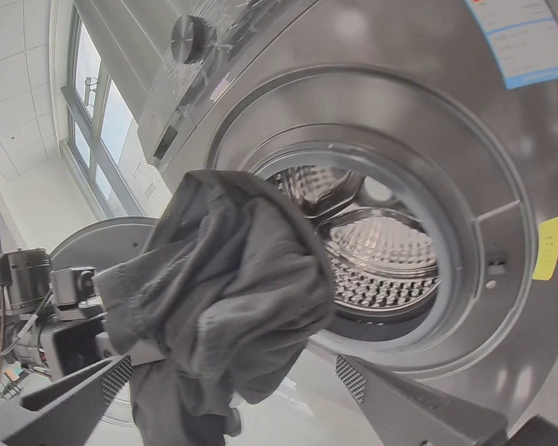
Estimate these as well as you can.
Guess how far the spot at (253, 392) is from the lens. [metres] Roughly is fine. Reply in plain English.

It's roughly 0.11m from the lens.

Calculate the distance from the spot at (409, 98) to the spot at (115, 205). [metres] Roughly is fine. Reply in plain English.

My estimate is 3.66m.

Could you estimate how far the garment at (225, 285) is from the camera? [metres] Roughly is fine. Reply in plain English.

The garment at (225, 285) sits about 0.10m away.

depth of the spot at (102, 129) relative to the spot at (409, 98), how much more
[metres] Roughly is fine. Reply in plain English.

About 1.71m further away.

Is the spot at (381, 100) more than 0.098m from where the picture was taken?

yes

